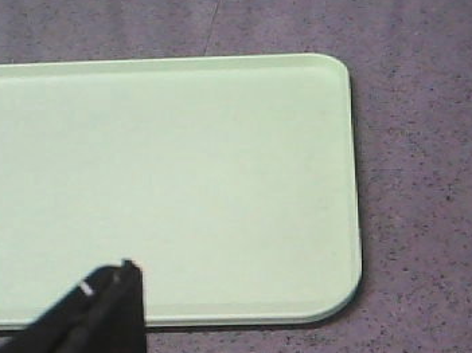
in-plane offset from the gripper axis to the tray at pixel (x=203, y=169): left: 2.8 in; down: 4.6 in
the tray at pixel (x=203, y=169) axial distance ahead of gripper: 12.5 in
